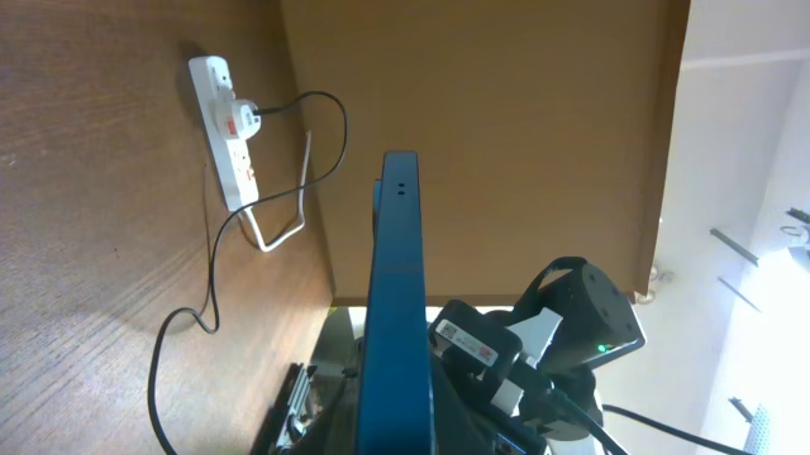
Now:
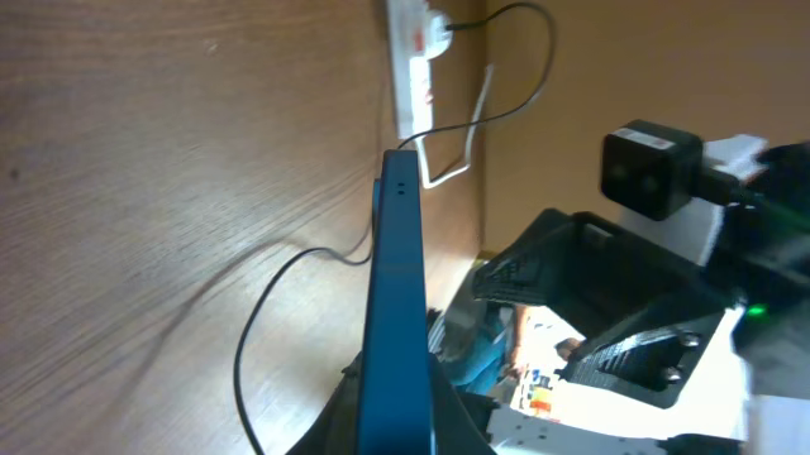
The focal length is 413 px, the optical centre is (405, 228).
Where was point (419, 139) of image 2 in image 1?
[248, 209]
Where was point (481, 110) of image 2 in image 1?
[306, 173]
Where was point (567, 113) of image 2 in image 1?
[382, 165]
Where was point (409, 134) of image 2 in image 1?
[237, 206]
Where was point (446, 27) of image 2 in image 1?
[254, 112]
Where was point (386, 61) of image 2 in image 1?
[204, 145]
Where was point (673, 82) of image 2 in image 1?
[455, 134]
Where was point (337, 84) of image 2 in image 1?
[154, 173]
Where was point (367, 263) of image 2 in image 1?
[217, 332]
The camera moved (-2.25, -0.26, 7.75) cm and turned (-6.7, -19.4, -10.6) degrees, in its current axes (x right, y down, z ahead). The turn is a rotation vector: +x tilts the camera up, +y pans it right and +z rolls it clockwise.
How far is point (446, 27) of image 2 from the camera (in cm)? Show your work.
In image 1: (254, 112)
Lens distortion: small
Corrected for the turn = (254, 112) rotated by (6.7, 19.4, 10.6) degrees = (424, 53)
Shift in y = 53 - 27 = 26 px
Pixels from centre = 53 - 228 = -175 px
Depth = (focal length * move down - pixels from centre * move ahead) / shift = (413 * (-0.26) - (-175) * 7.75) / 26 = (-107.38 - (-1356.25)) / 26 = 1248.87 / 26 = 48.0 cm
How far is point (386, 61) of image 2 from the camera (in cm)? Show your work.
In image 1: (204, 145)
Lens distortion: small
Corrected for the turn = (204, 145) rotated by (6.7, 19.4, 10.6) degrees = (374, 82)
Shift in y = 82 - 61 = 21 px
Pixels from centre = 82 - 228 = -146 px
Depth = (focal length * move down - pixels from centre * move ahead) / shift = (413 * (-0.26) - (-146) * 7.75) / 21 = (-107.38 - (-1131.5)) / 21 = 1024.12 / 21 = 48.8 cm
